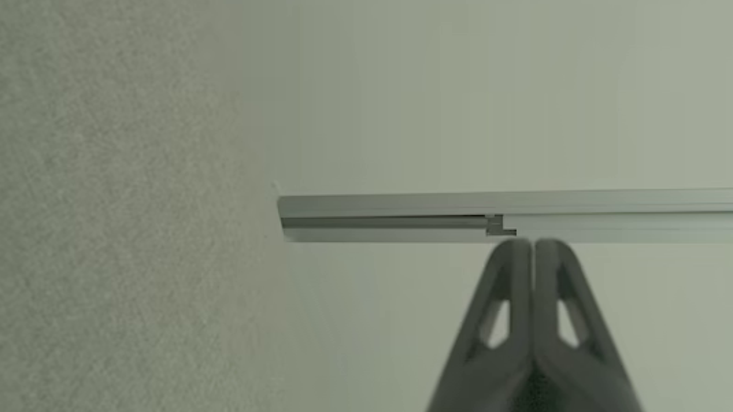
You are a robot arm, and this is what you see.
The point at (129, 145) — depth? I'd say 28.7cm.
is the point at (21, 149) further away than 10cm from cam
(Y/N) Y.
What is the depth value of the point at (69, 162)? The depth is 25.4cm.
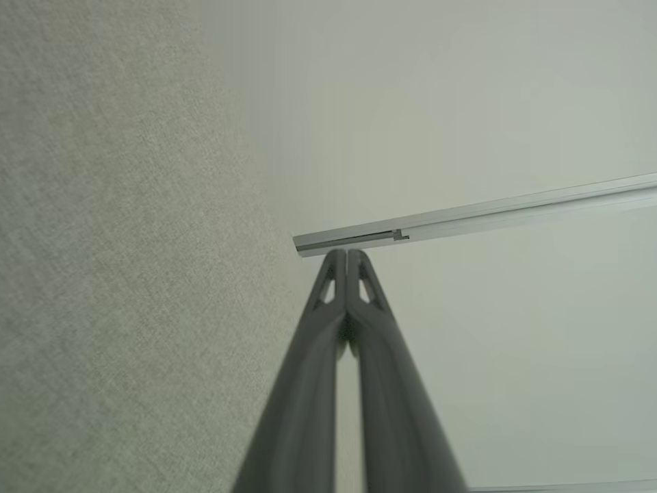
The point at (17, 383) — depth? I'd say 13.4cm.
is the point at (208, 104) further away than 17cm from cam
(Y/N) Y.
What is the depth value of the point at (627, 53)? The depth is 50.7cm.
